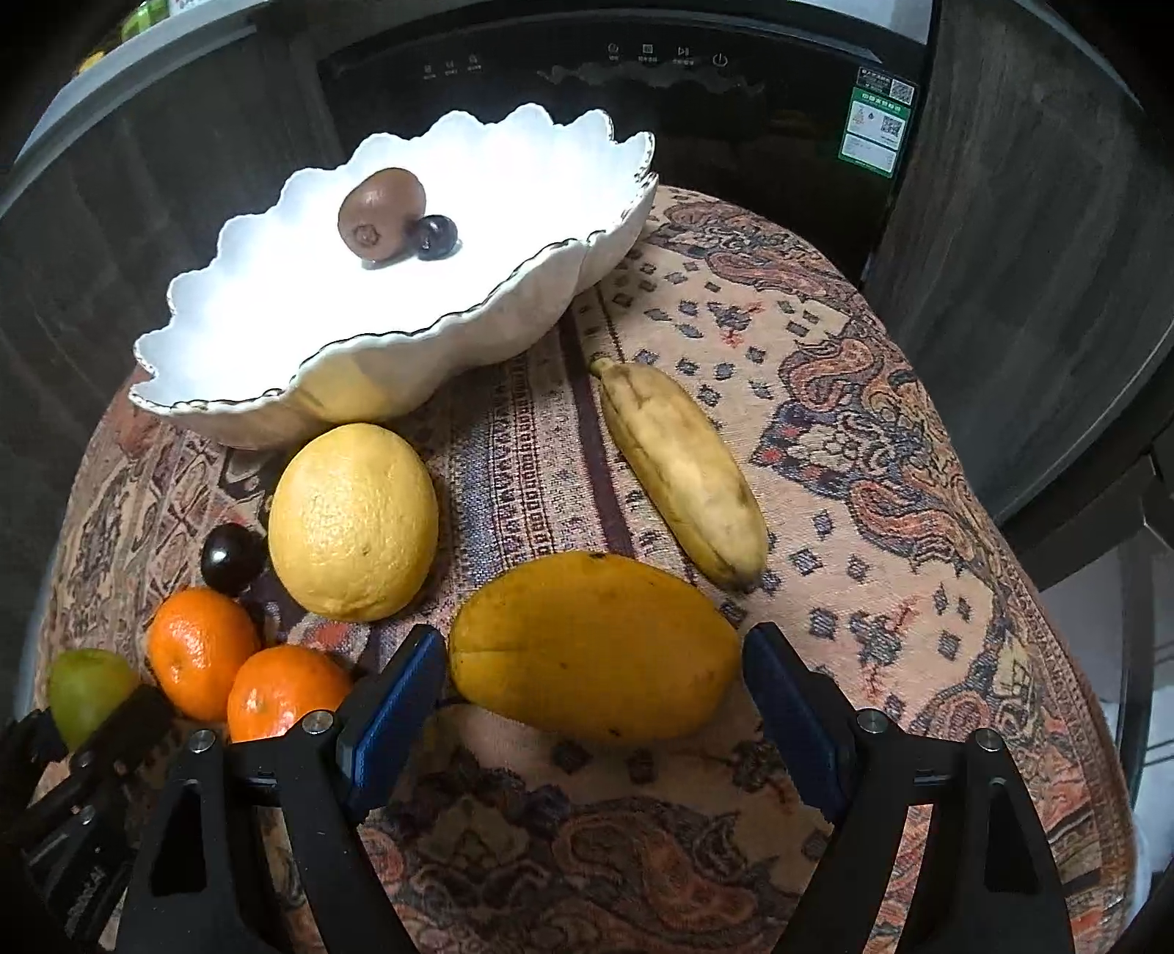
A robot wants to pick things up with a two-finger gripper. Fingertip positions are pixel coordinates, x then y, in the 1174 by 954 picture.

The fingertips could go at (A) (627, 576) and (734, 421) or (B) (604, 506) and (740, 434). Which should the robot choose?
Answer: B

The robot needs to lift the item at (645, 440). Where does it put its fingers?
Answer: [[601, 484], [729, 430]]

